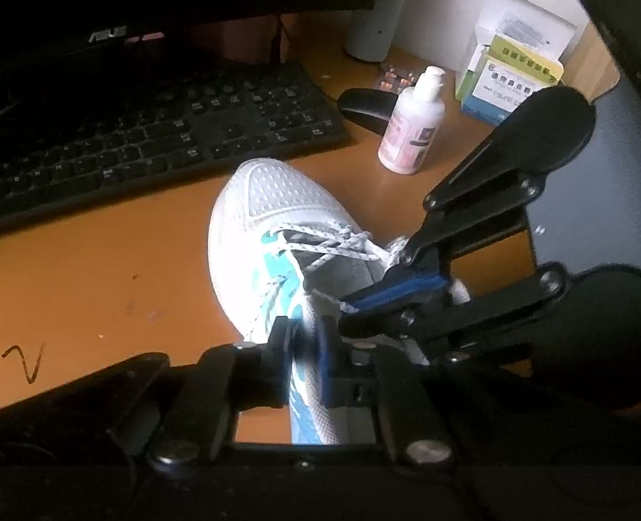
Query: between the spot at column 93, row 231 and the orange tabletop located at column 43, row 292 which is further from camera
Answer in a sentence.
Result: The spot at column 93, row 231 is further away.
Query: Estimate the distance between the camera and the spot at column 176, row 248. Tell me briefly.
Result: 0.298 m, roughly.
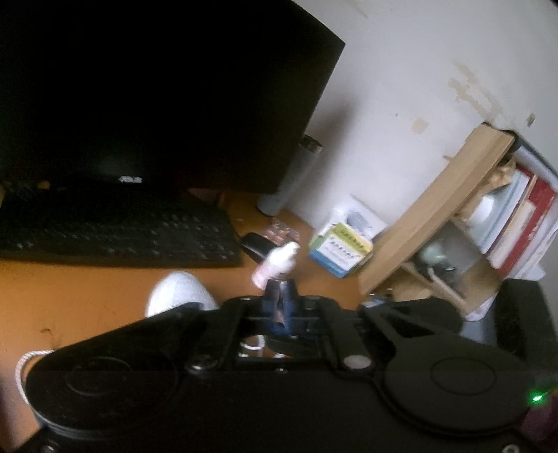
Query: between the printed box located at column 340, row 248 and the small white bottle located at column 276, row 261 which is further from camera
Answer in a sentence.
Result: The printed box is further away.
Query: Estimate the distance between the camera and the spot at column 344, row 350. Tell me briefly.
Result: 0.064 m, roughly.
